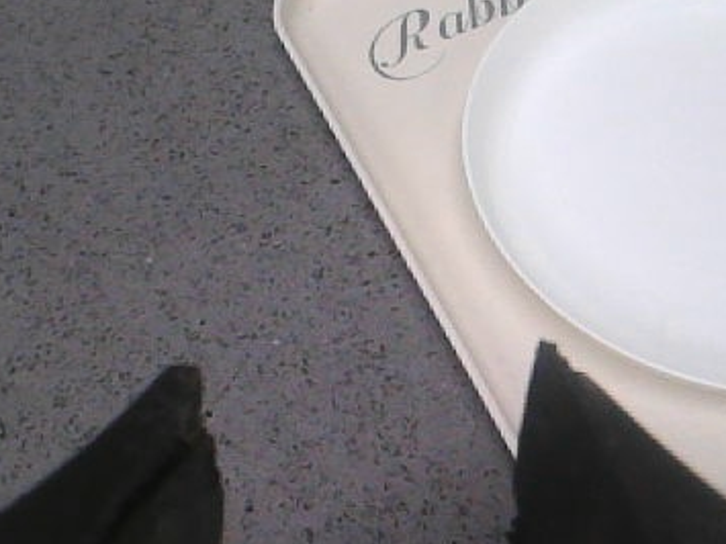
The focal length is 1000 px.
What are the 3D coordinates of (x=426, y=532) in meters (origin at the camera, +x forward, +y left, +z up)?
(0.289, -0.018, -0.073)

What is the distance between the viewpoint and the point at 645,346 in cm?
30.2

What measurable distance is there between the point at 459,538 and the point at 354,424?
0.05 m

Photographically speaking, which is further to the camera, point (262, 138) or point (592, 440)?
point (262, 138)

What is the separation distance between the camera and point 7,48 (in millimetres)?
407

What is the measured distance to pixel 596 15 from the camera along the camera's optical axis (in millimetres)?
368

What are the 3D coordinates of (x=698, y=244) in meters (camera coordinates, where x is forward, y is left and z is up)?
(0.322, -0.108, 0.009)

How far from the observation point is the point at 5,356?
33.3 centimetres

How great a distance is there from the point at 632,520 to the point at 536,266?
23.7cm

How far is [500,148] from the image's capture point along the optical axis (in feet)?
1.13

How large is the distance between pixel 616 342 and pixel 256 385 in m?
0.11

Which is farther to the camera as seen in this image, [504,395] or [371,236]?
[371,236]

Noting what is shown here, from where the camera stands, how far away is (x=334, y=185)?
13.93 inches

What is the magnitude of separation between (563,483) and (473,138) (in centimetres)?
23.7

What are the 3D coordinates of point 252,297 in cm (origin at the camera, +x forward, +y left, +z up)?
(33.4, 3.7, -0.8)

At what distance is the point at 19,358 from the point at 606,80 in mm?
224

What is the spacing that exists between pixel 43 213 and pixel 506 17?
0.19 meters

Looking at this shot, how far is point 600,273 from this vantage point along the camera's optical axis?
0.32 metres

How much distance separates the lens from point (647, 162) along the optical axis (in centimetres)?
34.0

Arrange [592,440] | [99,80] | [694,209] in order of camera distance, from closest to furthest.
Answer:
[592,440], [694,209], [99,80]

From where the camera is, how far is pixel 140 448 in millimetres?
97

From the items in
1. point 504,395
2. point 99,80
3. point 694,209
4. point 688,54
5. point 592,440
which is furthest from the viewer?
point 99,80

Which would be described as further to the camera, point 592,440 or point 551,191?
point 551,191
